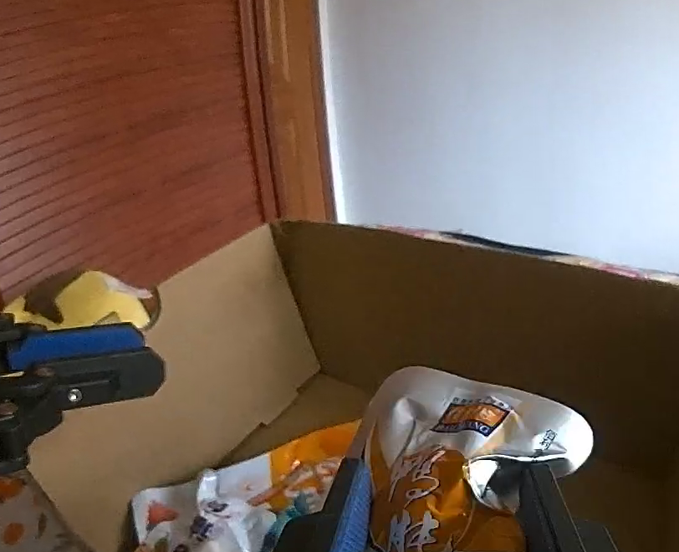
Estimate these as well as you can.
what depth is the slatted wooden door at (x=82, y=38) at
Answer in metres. It's roughly 0.752 metres from the lens.
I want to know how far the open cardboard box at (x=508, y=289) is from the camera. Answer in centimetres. Maybe 26.8 centimetres.
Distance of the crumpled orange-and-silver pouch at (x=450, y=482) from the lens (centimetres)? 10.2 centimetres from the camera.
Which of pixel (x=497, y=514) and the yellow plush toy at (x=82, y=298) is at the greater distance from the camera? The yellow plush toy at (x=82, y=298) sits farther back.
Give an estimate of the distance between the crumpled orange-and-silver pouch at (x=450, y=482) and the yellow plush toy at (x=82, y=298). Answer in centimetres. About 65.8 centimetres, straight-line.
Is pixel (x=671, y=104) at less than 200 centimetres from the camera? yes
